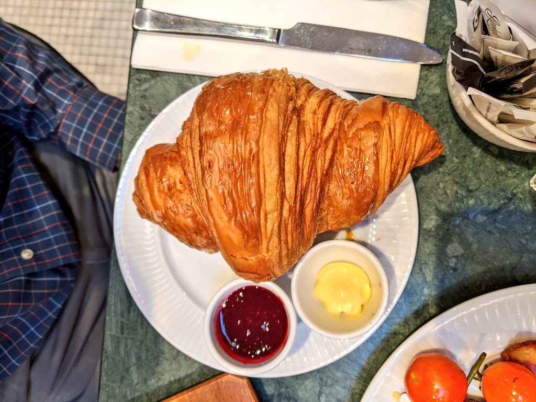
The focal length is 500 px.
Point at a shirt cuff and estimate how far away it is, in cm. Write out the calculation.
Location: (93, 127)
Edge pixels: (88, 86), (100, 166)
Span in pixels = √((100 - 88)² + (166 - 86)²) = 81 px
Actual span ≈ 7.1 cm
Depth = focal length × actual span / span in pixels = 500 × 7.1 / 81 = 43.8 cm
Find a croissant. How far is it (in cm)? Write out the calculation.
Location: (276, 168)
Edge pixels: (135, 202), (435, 130)
Span in pixels = √((435 - 135)² + (202 - 130)²) = 309 px
Actual span ≈ 17.9 cm
Depth = focal length × actual span / span in pixels = 500 × 17.9 / 309 = 29.0 cm
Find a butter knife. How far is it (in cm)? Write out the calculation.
Location: (295, 38)
Edge pixels: (132, 19), (441, 55)
Span in pixels = √((441 - 132)² + (55 - 19)²) = 311 px
Actual span ≈ 22.2 cm
Depth = focal length × actual span / span in pixels = 500 × 22.2 / 311 = 35.7 cm
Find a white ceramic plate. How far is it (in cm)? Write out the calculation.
Location: (201, 273)
Edge pixels: (115, 247), (407, 277)
Span in pixels = √((407 - 115)² + (277 - 247)²) = 294 px
Actual span ≈ 21.2 cm
Depth = focal length × actual span / span in pixels = 500 × 21.2 / 294 = 36.1 cm
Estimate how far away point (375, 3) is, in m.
0.362
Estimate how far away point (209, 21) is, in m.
0.363
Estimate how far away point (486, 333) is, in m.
0.348
